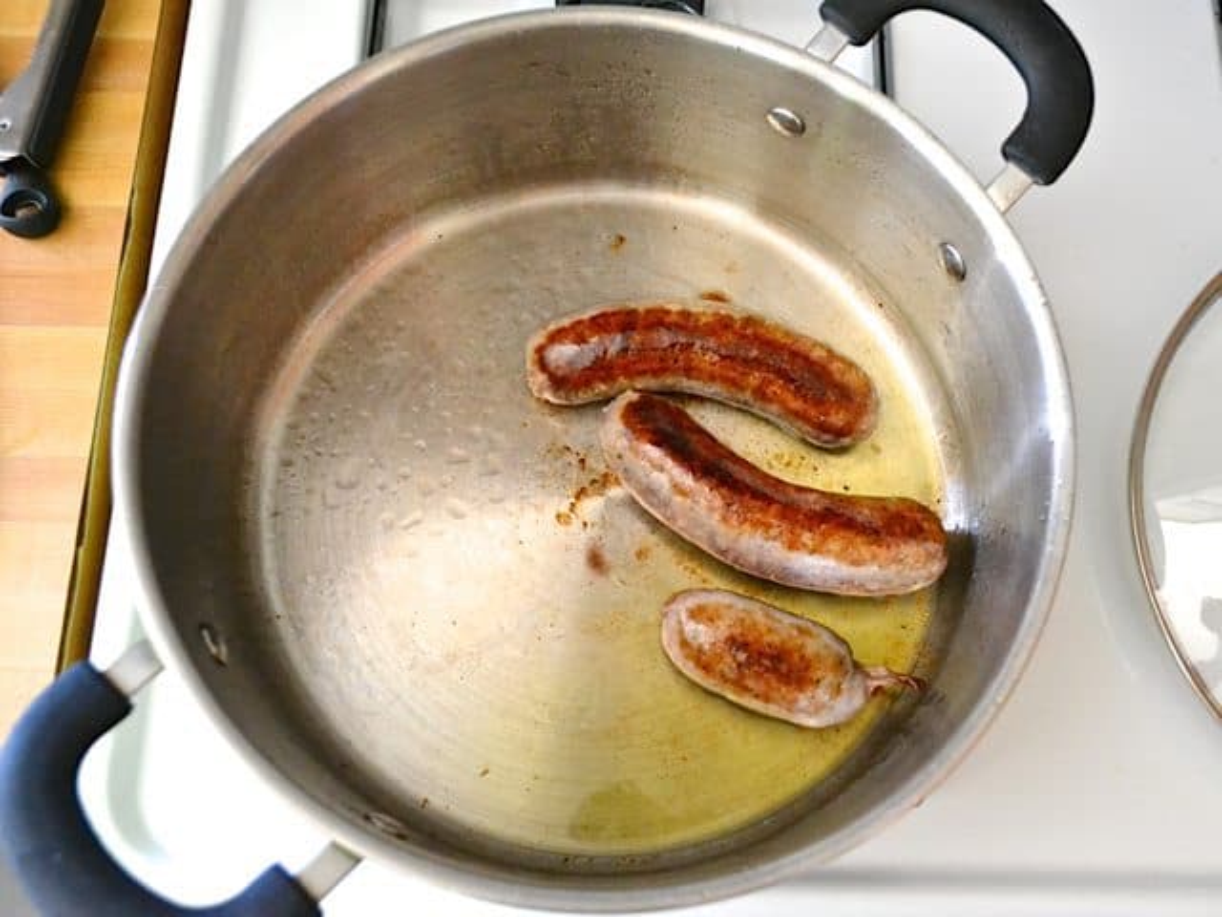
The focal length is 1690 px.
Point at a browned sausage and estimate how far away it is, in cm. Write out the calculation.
Position in the image: (703, 365)
Endpoints: (531, 339), (875, 396)
Size in the image = √((875 - 531)² + (396 - 339)²) = 349 px
Physical size ≈ 12.6 cm
Distance from the camera = focal length × physical size / size in the image = 1690 × 12.6 / 349 = 61.0 cm
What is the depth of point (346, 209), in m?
0.637
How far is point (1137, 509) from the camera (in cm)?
58.7
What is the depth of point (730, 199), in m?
0.664
